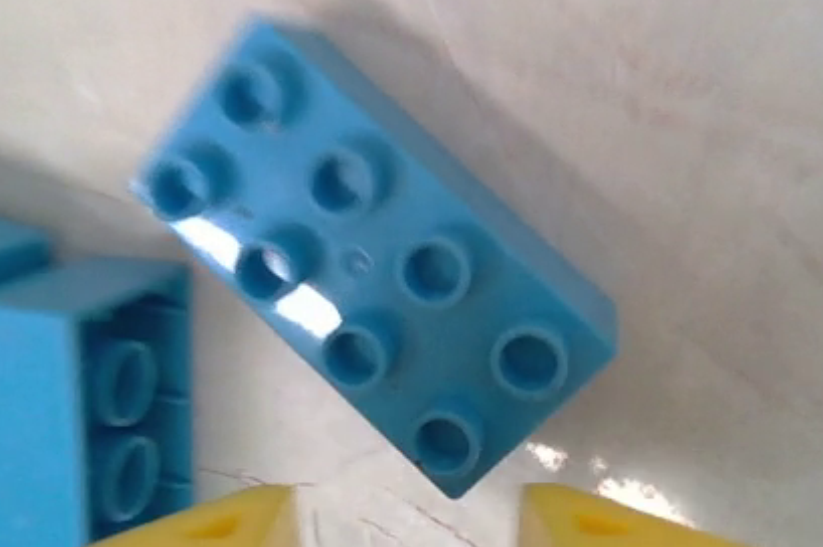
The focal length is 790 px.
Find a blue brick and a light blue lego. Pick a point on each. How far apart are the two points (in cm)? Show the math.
Blue brick: pixel (399, 276), depth ≈ 10.1 cm
Light blue lego: pixel (73, 354), depth ≈ 10.5 cm
Offset in the image plane ≈ 4.5 cm
Depth offset = 10.5 - 10.1 = 0.4 cm
Distance = √(offset in the image plane² + depth offset²) = √(4.5² + 0.4²) = 4.5 cm
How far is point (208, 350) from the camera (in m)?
0.136
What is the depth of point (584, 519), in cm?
7.9
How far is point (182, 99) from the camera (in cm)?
12.8
